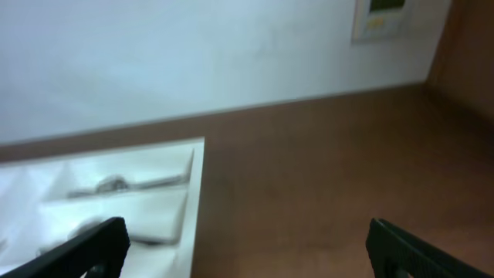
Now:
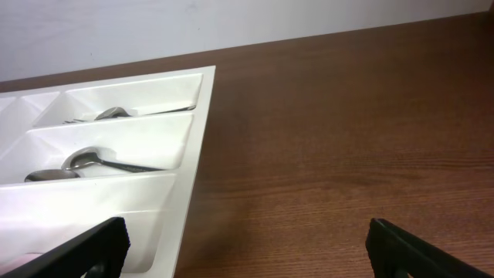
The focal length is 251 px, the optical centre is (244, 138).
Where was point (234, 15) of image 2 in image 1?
[218, 84]
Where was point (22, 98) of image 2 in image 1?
[28, 169]
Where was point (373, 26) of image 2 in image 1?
[338, 90]
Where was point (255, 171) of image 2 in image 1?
[241, 239]
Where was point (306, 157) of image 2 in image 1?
[282, 223]
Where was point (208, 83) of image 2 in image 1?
[199, 158]
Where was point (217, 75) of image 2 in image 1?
[205, 140]
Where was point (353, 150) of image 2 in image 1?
[321, 216]
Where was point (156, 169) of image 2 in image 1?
[157, 242]
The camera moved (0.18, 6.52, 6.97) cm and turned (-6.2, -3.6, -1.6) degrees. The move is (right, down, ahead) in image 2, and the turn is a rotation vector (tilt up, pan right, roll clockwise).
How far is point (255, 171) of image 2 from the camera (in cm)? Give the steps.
Match in image 1: (241, 239)
Lens distortion: small
Without the rotation = (241, 239) rotated by (6.2, 3.6, 1.6) degrees = (254, 209)
Disparity in y = 209 - 171 = 38 px
Pixels from centre = 209 - 138 = 71 px
Depth = (focal length * move down - pixels from centre * move ahead) / disparity = (251 * 6.52 - 71 * 6.97) / 38 = (1636.52 - 494.87) / 38 = 1141.65 / 38 = 30.0 cm
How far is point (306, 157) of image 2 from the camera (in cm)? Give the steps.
Match in image 1: (282, 223)
Lens distortion: small
Without the rotation = (282, 223) rotated by (6.2, 3.6, 1.6) degrees = (295, 196)
Disparity in y = 196 - 157 = 39 px
Pixels from centre = 196 - 138 = 58 px
Depth = (focal length * move down - pixels from centre * move ahead) / disparity = (251 * 6.52 - 58 * 6.97) / 39 = (1636.52 - 404.26) / 39 = 1232.26 / 39 = 31.6 cm
